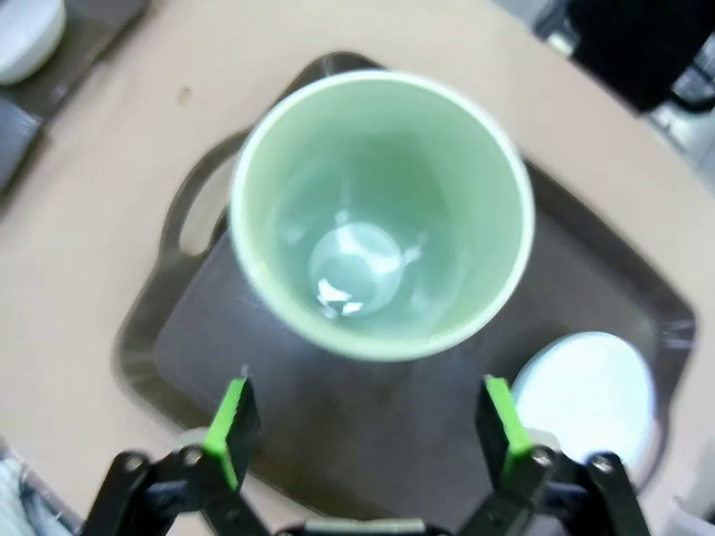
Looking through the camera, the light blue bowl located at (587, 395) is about 22.4 cm away.
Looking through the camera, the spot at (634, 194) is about 30.1 cm away.
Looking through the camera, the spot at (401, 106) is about 12.8 cm away.
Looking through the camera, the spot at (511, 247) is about 12.0 cm away.
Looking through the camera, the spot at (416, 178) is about 17.2 cm away.
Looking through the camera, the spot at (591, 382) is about 22.5 cm away.
